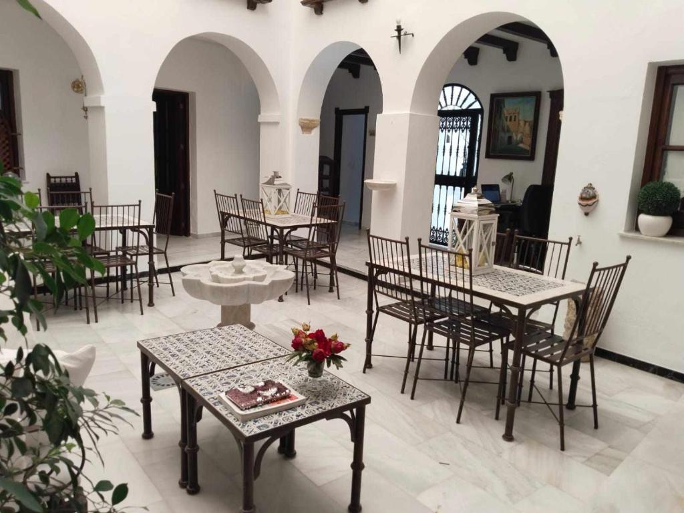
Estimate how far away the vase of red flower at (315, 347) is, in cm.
230.5
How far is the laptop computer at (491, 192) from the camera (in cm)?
752.0
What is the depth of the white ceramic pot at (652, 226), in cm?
383.0
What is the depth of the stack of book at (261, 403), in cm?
214.3
